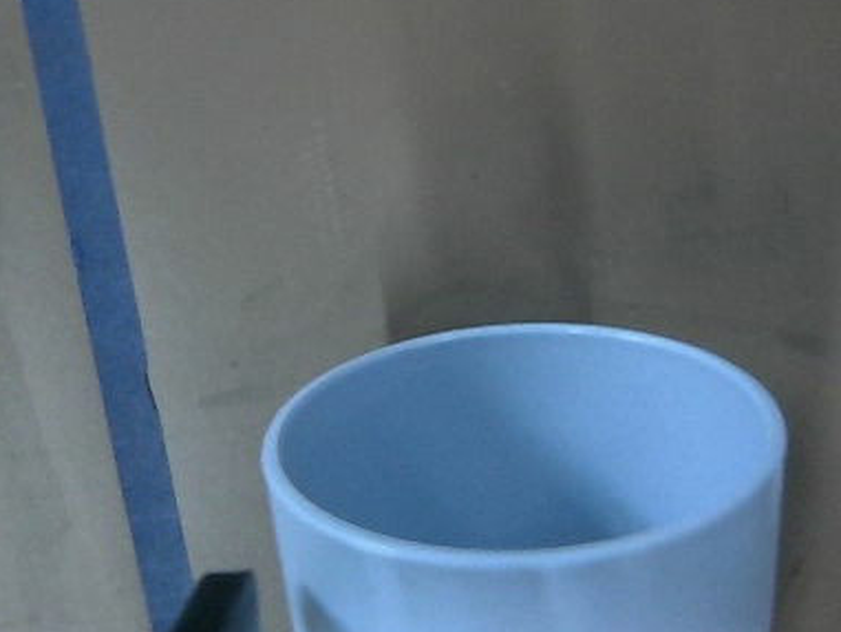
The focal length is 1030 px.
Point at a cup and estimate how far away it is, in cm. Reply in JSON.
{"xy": [524, 513], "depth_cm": 19.4}
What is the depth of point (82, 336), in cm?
19.5
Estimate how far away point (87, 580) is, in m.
0.203
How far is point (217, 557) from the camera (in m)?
0.203
